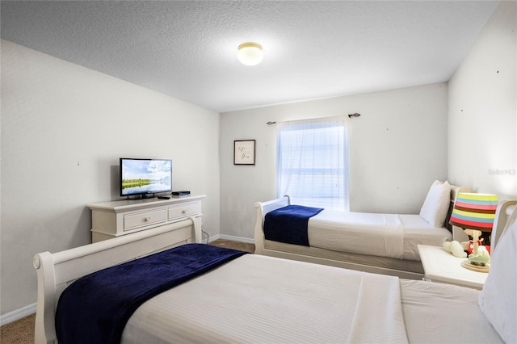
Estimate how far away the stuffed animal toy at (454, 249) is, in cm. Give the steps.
Edges: (443, 242), (466, 256)
Actual size ≈ 20.2 cm
Size in the image = sqrt((466 - 443)^2 + (256 - 242)^2) = 27 px
Focal length ≈ 250 px
Distance = focal length * actual size / size in the image = 250 * 20.2 / 27 = 187.0 cm
